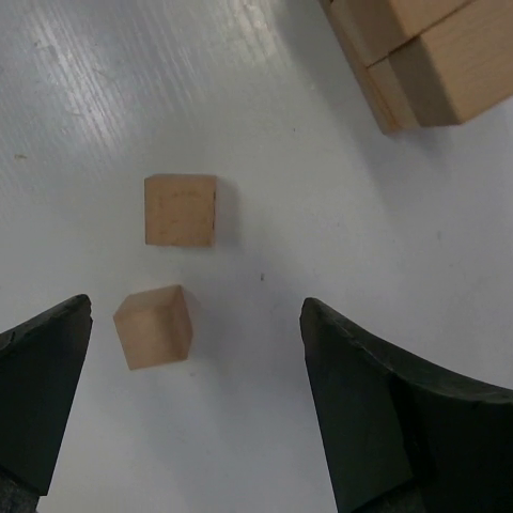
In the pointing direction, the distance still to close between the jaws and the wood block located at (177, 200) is 5.3 centimetres.
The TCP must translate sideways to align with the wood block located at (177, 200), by 0.9 centimetres left.
